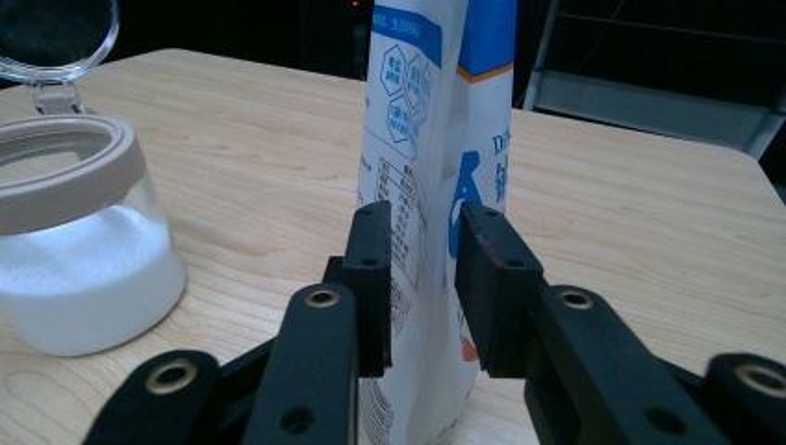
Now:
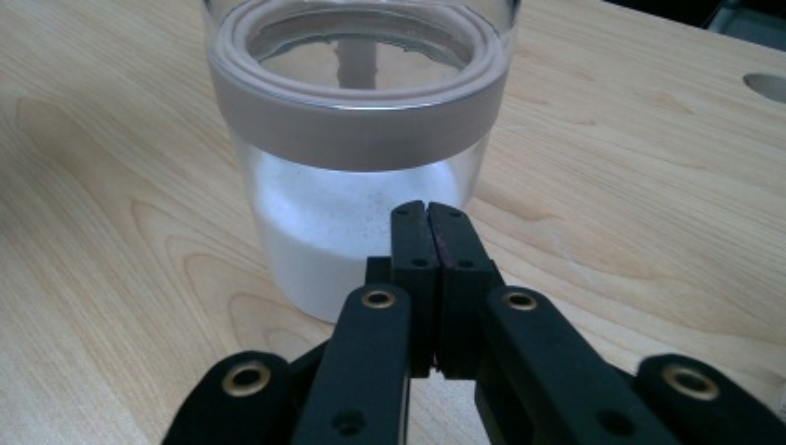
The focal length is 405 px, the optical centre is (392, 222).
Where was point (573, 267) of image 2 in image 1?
[280, 282]
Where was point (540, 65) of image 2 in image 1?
[308, 140]
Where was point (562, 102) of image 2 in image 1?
[316, 166]
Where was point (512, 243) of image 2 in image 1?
[238, 274]
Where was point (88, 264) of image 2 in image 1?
out of view
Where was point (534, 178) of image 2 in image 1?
[273, 225]
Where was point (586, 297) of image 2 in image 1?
[283, 300]
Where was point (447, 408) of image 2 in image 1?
hidden
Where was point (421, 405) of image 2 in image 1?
hidden
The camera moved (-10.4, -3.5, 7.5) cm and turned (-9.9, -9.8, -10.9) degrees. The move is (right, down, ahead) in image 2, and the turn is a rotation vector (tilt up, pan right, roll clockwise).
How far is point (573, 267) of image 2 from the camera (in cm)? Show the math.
In image 1: (280, 282)
Lens distortion: small
Without the rotation = (280, 282) rotated by (9.9, 9.8, 10.9) degrees = (350, 196)
Shift in x = 350 - 573 = -223 px
Pixels from centre = 350 - 392 = -42 px
Depth = (focal length · move right - pixels from centre · move ahead) / shift = (405 · (-10.4) - (-42) · 7.5) / (-223) = (-4212 - (-315)) / (-223) = -3897 / (-223) = 17.5 cm
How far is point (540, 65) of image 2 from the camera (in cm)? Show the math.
In image 1: (308, 140)
Lens distortion: small
Without the rotation = (308, 140) rotated by (9.9, 9.8, 10.9) degrees = (400, 58)
Shift in x = 400 - 540 = -140 px
Pixels from centre = 400 - 392 = 8 px
Depth = (focal length · move right - pixels from centre · move ahead) / shift = (405 · (-10.4) - 8 · 7.5) / (-140) = (-4212 - 60) / (-140) = -4272 / (-140) = 30.5 cm
